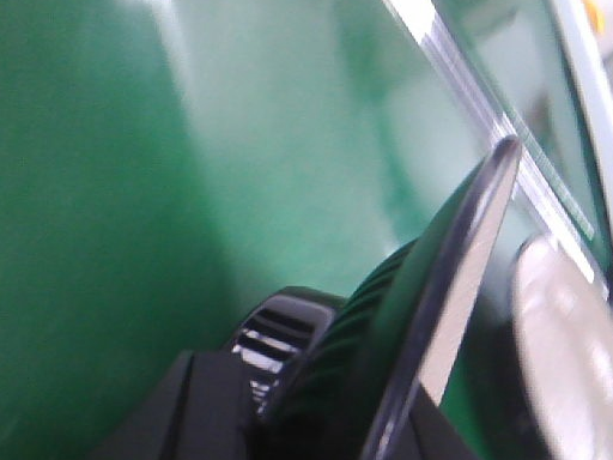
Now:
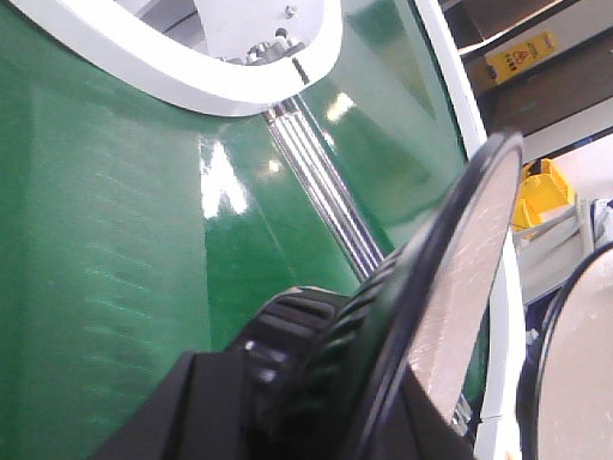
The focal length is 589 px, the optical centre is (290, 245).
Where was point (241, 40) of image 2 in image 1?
out of view
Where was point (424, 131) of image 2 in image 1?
out of view
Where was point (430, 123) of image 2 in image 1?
out of view
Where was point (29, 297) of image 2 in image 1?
[230, 259]
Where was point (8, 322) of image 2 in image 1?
[220, 297]
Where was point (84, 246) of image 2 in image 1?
[260, 178]
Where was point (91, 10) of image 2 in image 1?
out of view
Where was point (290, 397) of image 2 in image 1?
on the gripper
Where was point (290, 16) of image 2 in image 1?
out of view
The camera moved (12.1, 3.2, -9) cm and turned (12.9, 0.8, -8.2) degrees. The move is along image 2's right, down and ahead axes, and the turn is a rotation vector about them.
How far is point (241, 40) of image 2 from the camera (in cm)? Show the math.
Match in image 1: out of view, so can't triangulate
Depth ≈ 87.9 cm
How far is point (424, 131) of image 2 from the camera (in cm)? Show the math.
Match in image 1: out of view, so can't triangulate
Depth ≈ 107.2 cm
